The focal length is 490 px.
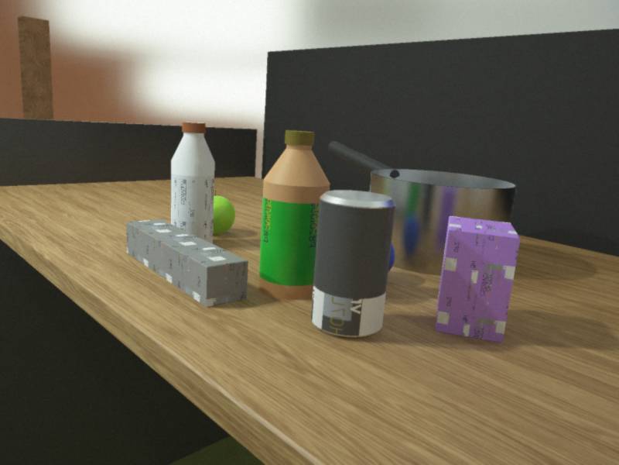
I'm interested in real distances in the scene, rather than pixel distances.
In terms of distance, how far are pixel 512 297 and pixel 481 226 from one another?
15.7cm

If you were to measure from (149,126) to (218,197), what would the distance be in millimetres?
582

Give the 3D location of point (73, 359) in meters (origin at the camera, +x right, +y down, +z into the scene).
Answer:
(-0.580, 0.311, 1.218)

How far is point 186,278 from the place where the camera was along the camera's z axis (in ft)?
1.654

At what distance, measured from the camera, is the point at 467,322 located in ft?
1.476

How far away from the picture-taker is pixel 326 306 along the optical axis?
0.429 metres

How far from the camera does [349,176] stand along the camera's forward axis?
4.169 ft

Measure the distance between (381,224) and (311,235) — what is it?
0.364 ft

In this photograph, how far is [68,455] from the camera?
126.1cm

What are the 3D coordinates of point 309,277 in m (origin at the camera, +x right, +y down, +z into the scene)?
(0.000, 0.047, 0.515)

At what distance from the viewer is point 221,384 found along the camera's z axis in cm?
34.6

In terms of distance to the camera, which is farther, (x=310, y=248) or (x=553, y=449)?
(x=310, y=248)

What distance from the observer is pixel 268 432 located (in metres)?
0.304

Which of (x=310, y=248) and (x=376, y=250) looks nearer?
(x=376, y=250)

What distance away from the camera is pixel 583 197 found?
2.885ft

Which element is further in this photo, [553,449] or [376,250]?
[376,250]

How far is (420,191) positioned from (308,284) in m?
0.202
